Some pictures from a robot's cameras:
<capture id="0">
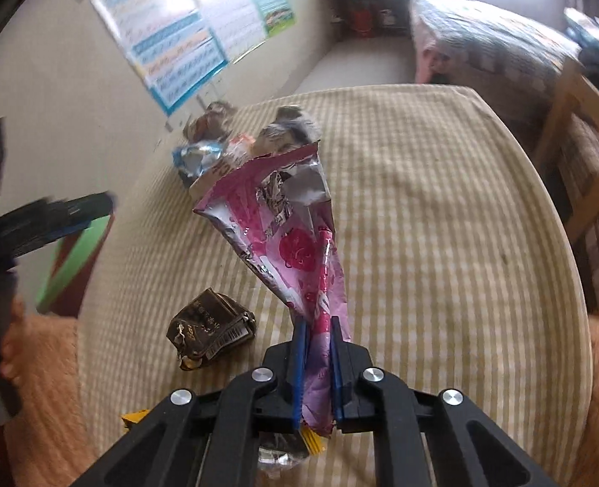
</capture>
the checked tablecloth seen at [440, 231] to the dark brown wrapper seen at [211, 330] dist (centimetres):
18
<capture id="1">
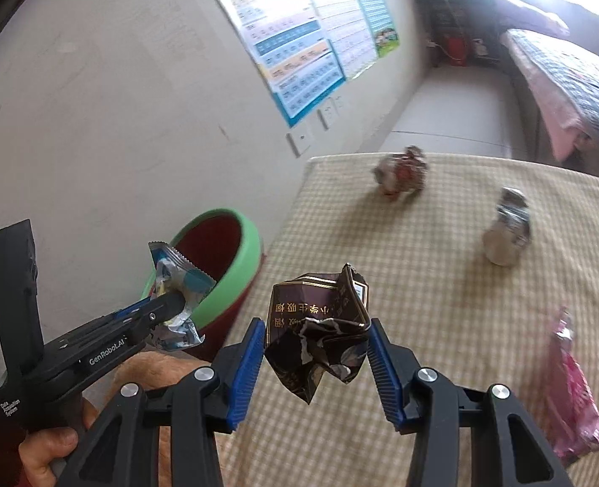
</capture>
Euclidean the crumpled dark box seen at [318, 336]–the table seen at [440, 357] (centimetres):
16
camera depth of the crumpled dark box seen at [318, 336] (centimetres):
10
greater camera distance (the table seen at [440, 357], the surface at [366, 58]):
surface at [366, 58]
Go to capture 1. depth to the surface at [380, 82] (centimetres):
108
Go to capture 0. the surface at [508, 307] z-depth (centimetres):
13
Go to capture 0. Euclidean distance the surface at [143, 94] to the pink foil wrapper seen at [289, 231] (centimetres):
79
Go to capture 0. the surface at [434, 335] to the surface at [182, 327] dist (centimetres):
17
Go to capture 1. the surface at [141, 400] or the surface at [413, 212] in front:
surface at [141, 400]
